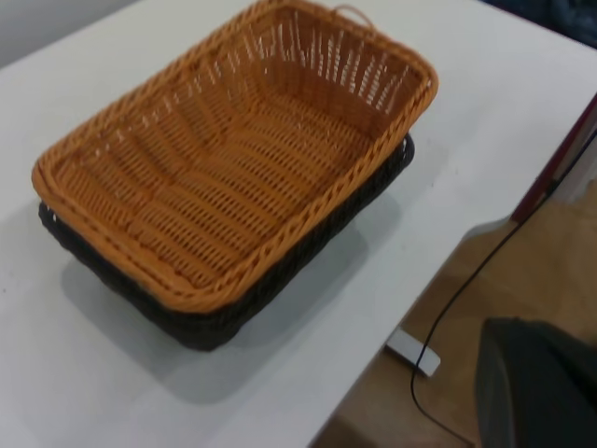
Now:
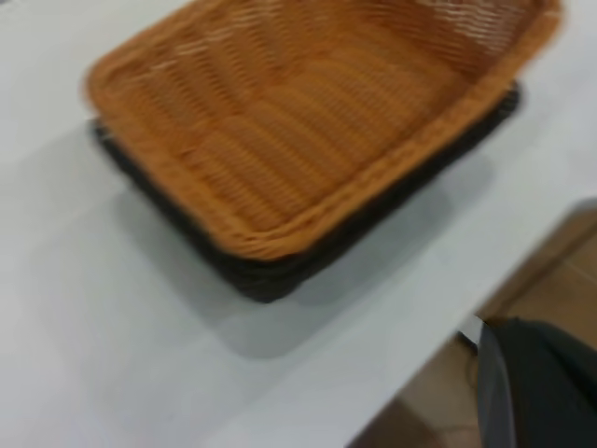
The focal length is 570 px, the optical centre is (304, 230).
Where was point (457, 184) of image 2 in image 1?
[372, 228]
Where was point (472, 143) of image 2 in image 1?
[375, 194]
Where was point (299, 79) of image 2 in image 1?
[226, 149]
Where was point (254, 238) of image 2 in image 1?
[193, 294]
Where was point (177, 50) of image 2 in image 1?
[118, 135]
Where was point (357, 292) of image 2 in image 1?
[292, 332]
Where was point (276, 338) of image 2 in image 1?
[223, 381]
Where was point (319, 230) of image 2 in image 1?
[249, 281]
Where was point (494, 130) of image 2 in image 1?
[394, 181]
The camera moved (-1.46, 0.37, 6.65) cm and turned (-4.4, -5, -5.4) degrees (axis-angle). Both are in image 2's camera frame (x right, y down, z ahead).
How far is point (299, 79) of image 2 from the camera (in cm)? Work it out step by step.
Match in image 1: (226, 149)
Lens distortion: small
Without the rotation = (226, 149) rotated by (4.4, 5, 5.4) degrees = (285, 100)
Shift in y = 100 - 79 = 21 px
Pixels from centre = 100 - 230 = -130 px
Depth = (focal length * move down - pixels from centre * move ahead) / shift = (570 * 0.37 - (-130) * 6.65) / 21 = (210.9 - (-864.5)) / 21 = 1075.4 / 21 = 51.2 cm
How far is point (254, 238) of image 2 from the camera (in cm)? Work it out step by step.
Match in image 1: (193, 294)
Lens distortion: small
Without the rotation = (193, 294) rotated by (4.4, 5, 5.4) degrees = (241, 241)
Shift in x = 241 - 254 = -13 px
Pixels from centre = 241 - 304 = -63 px
Depth = (focal length * move right - pixels from centre * move ahead) / shift = (570 * (-1.46) - (-63) * 6.65) / (-13) = (-832.2 - (-418.95)) / (-13) = -413.25 / (-13) = 31.8 cm
